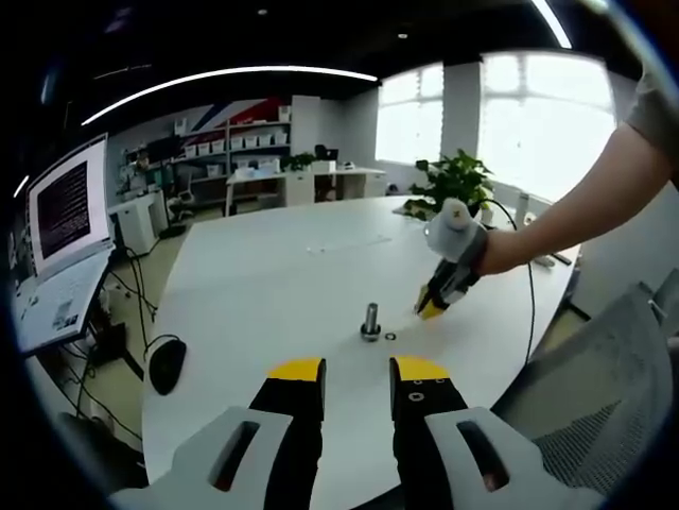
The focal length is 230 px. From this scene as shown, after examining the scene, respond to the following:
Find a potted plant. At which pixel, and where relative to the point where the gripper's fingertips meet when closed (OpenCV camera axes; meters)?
(456,181), offset (0.488, -0.423, 0.811)

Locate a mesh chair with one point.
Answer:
[605,393]

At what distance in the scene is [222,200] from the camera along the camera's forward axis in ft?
13.913

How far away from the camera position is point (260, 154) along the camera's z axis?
443.5 cm

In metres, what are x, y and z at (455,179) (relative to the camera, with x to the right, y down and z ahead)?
(0.486, -0.388, 0.946)

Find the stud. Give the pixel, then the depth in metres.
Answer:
(370, 320), 0.352 metres

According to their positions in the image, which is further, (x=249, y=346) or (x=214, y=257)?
(x=214, y=257)

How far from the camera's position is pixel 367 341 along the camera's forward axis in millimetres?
362

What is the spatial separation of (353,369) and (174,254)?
3.118 m

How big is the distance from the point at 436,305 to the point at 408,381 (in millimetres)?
270

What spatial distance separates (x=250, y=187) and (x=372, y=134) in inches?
110.41

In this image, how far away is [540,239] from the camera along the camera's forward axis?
0.731 ft

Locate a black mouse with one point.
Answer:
(169, 362)

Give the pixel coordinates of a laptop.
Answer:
(58, 255)

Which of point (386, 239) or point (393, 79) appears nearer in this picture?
point (386, 239)

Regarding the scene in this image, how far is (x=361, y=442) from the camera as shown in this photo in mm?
205

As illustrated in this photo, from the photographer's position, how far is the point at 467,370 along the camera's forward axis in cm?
29.7

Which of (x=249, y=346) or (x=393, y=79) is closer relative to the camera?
(x=249, y=346)

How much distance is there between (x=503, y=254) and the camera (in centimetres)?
26.0

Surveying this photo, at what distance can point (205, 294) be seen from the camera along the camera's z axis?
44.2cm

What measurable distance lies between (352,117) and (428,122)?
8.079 feet

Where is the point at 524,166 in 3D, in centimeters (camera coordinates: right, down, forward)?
(186.2, -102.4, 176.4)
